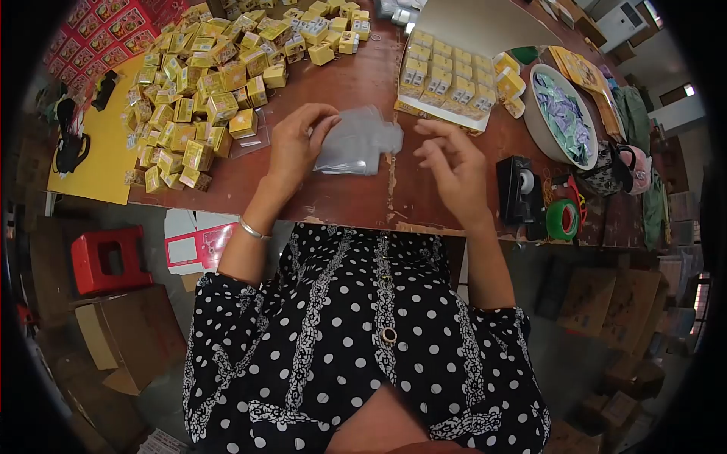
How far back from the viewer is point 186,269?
0.76m

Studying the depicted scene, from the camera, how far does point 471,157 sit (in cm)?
24.4

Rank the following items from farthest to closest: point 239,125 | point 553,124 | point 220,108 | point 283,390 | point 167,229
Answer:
point 167,229 > point 553,124 > point 239,125 > point 220,108 > point 283,390

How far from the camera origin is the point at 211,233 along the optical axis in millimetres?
780

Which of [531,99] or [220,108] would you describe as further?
[531,99]

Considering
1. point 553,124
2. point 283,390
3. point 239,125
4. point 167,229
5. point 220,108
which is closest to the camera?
point 283,390

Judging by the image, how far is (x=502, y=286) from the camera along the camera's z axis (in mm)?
310

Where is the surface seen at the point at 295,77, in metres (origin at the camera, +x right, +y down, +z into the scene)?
(-0.148, -0.314, 0.439)

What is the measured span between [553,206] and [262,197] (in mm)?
640

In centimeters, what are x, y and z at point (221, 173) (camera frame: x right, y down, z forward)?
(-28.2, -9.0, 40.3)

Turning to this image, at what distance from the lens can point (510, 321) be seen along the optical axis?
0.30 m

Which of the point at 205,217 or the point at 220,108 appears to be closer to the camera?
the point at 220,108

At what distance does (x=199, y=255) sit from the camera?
2.561 feet

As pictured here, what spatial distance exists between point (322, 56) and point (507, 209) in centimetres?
51.7

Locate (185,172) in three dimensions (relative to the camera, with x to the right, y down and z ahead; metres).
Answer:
(-0.335, -0.088, 0.347)

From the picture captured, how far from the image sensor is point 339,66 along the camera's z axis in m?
0.45

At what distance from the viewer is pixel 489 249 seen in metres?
0.29

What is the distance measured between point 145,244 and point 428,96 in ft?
4.67

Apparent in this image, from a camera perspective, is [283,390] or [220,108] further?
[220,108]

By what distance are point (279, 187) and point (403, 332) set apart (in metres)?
0.23

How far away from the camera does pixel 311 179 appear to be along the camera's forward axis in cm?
42.4

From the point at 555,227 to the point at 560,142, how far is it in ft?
0.76

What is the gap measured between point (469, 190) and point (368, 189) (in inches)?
8.56
